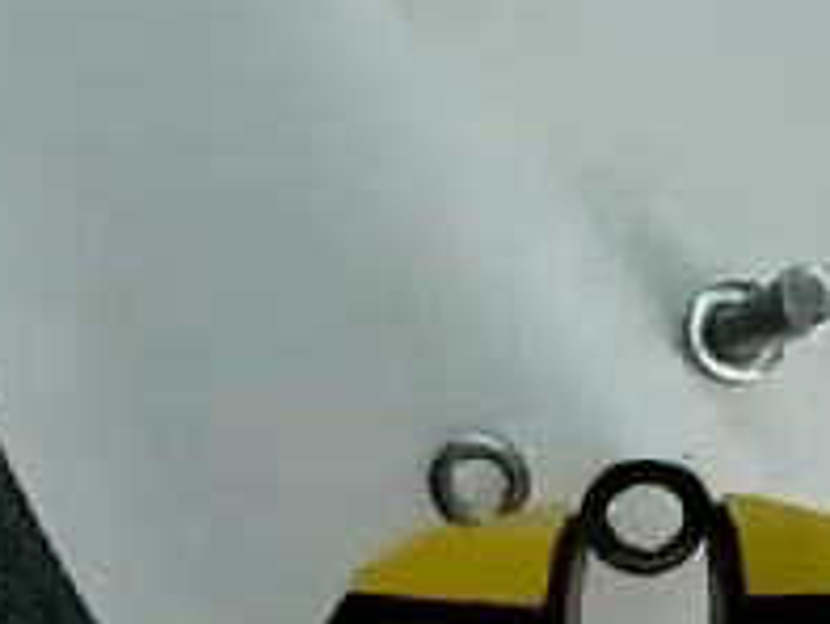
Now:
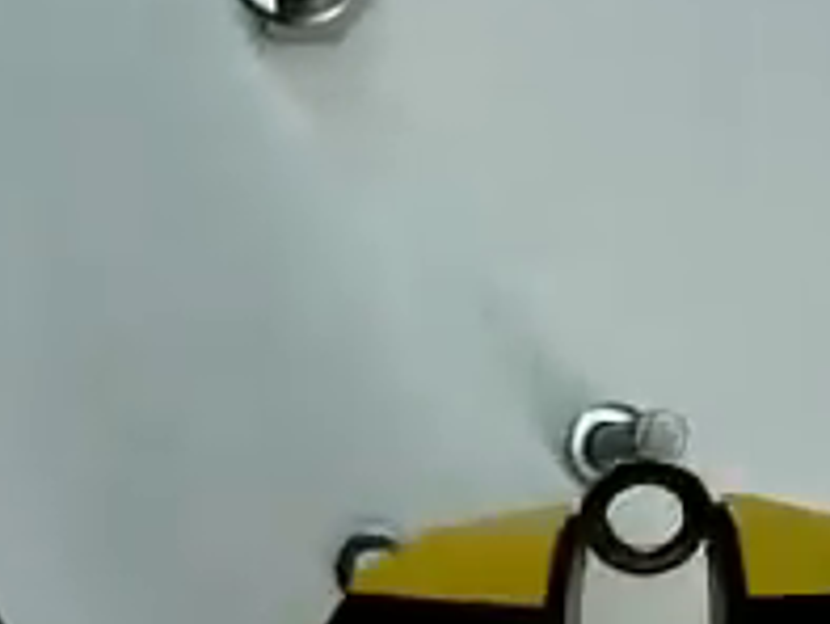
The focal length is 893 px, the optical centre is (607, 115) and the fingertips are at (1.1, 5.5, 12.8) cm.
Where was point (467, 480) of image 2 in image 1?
[570, 377]
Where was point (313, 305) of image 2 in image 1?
[396, 192]
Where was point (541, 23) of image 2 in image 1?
out of view
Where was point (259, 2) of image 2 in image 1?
out of view
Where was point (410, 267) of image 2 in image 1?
[502, 145]
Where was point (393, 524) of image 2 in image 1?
[493, 432]
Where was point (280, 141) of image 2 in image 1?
[355, 17]
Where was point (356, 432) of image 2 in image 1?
[444, 333]
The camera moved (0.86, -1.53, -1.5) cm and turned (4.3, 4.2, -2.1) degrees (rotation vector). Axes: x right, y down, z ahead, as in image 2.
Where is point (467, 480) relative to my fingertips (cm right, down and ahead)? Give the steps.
In image 1: (570, 377)
Lens distortion: too large to triangulate
Depth by eye ≈ 17.8 cm
Right of the camera ≈ -3.0 cm
Down from the camera ≈ 7.8 cm
Offset = (right, down, depth) − fingertips = (-3.0, 7.8, 17.8) − (1.1, 5.5, 12.8) = (-4.1, 2.3, 5.0) cm
Would closing now pinch that exact spot? no
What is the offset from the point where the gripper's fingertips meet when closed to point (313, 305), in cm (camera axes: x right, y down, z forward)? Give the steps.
In image 1: (396, 192)
Lens distortion: too large to triangulate
Depth by eye ≈ 18.7 cm
Right of the camera ≈ -6.5 cm
Down from the camera ≈ 4.2 cm
Offset = (right, down, depth) − fingertips = (-6.5, 4.2, 18.7) − (1.1, 5.5, 12.8) = (-7.6, -1.3, 5.9) cm
Would closing now pinch that exact spot? no
